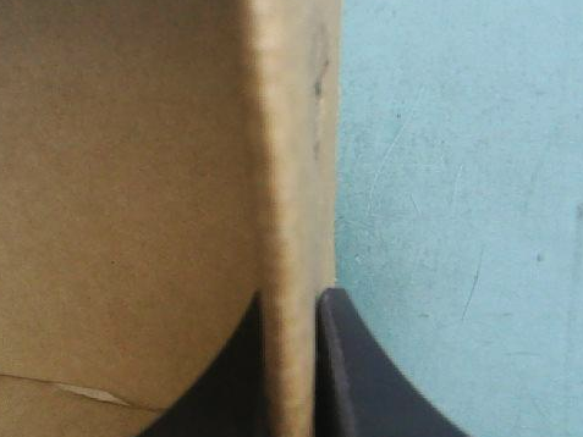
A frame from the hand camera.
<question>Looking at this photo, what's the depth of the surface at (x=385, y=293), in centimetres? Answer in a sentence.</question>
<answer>From the viewpoint of this photo, the surface at (x=385, y=293) is 35.1 centimetres away.</answer>
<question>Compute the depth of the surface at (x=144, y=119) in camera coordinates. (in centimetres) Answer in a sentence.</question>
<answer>The surface at (x=144, y=119) lies at roughly 16.9 centimetres from the camera.</answer>
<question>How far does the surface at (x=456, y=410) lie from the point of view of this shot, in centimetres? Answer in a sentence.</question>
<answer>The estimated depth of the surface at (x=456, y=410) from the camera is 33.8 centimetres.</answer>
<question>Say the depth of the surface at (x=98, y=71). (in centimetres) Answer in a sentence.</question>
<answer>The surface at (x=98, y=71) has a depth from the camera of 16.5 centimetres.</answer>
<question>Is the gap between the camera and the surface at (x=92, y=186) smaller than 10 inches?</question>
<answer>Yes</answer>
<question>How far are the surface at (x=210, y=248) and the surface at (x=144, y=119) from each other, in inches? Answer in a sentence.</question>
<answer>The direct distance between the surface at (x=210, y=248) and the surface at (x=144, y=119) works out to 1.7 inches.</answer>
